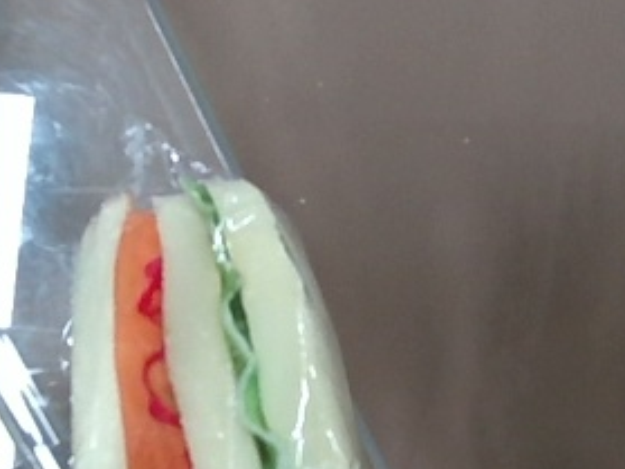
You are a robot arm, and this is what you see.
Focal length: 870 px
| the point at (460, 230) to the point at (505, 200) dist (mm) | 23 |
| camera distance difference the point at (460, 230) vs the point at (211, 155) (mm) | 158 |
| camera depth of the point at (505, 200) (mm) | 372 |
